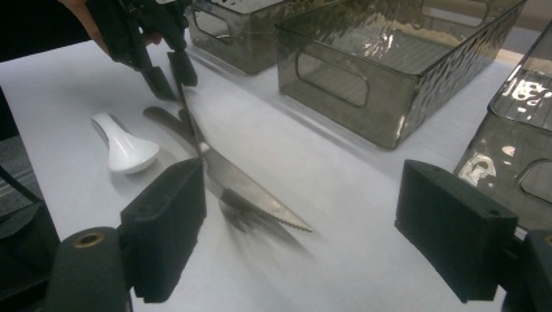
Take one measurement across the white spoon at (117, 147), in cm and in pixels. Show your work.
Real span ~ 3.4 cm
Opposite edges: (108, 163), (127, 132)
Apparent span = sqrt((127 - 108)**2 + (163 - 132)**2) = 36 px
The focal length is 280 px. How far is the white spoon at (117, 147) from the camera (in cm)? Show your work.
Depth = focal length * real span / apparent span = 280 * 3.4 / 36 = 26.4 cm
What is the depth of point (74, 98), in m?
0.336
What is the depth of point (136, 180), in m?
0.243
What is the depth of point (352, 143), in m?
0.267
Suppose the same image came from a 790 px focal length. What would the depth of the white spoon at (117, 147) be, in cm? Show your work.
Depth = focal length * real span / apparent span = 790 * 3.4 / 36 = 74.6 cm
